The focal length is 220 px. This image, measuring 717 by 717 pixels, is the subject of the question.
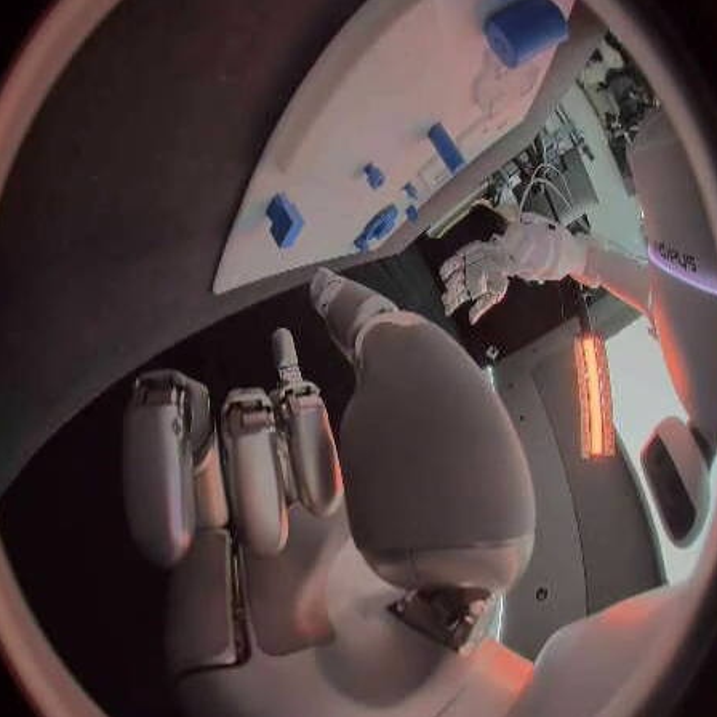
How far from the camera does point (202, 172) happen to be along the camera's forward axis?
0.076m

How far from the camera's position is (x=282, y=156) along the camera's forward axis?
0.094 meters

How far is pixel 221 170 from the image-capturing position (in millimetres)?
84

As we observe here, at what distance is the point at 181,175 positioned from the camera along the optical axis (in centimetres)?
6.8

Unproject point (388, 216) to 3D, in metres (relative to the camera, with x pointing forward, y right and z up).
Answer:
(0.286, 0.044, 0.164)

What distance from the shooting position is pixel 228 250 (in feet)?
0.442

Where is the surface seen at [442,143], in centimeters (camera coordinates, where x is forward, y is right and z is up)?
(14.2, 7.2, 14.6)

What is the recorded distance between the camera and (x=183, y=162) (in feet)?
0.208

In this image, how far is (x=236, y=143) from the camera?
7.8 cm

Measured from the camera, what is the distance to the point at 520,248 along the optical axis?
0.323 meters

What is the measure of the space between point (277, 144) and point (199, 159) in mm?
42

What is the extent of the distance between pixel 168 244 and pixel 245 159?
0.198ft

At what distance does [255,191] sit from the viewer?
4.29 inches

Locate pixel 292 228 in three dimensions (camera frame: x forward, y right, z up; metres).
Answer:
(0.125, -0.042, 0.067)
